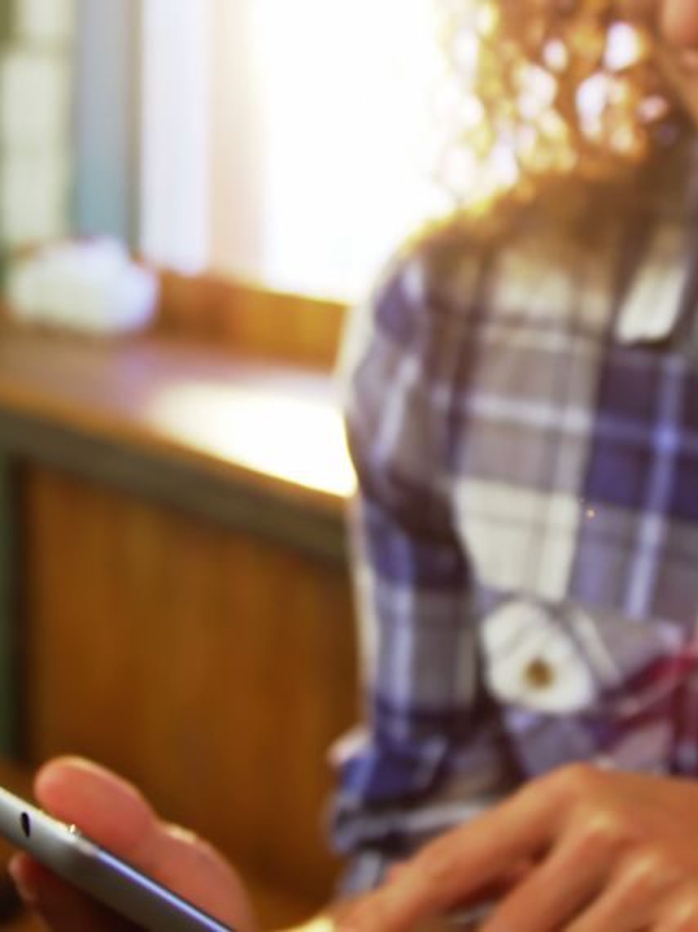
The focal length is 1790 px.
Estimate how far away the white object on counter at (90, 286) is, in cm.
205.1
